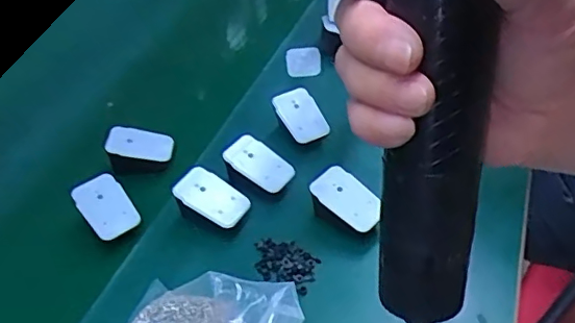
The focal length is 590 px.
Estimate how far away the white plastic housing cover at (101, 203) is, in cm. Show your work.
Edges: (87, 180), (122, 235)
Physical span ≈ 6.5 cm
Span in the image = √((122 − 87)² + (235 − 180)²) = 65 px
Depth = focal length × physical span / span in the image = 590 × 6.5 / 65 = 59.0 cm
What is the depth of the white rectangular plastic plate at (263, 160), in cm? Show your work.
Edges: (232, 143), (286, 185)
Physical span ≈ 7.1 cm
Span in the image = √((286 − 232)² + (185 − 143)²) = 68 px
Depth = focal length × physical span / span in the image = 590 × 7.1 / 68 = 61.6 cm
